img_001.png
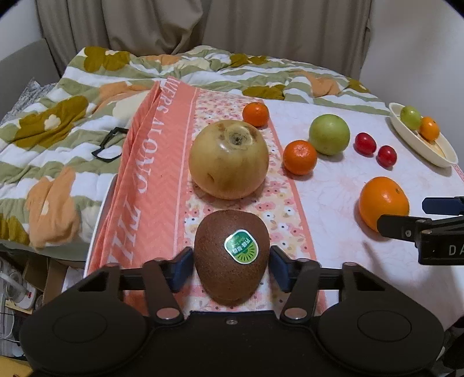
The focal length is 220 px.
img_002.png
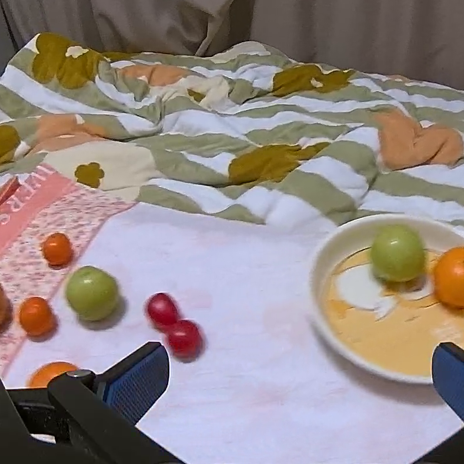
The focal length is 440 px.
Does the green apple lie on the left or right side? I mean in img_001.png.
right
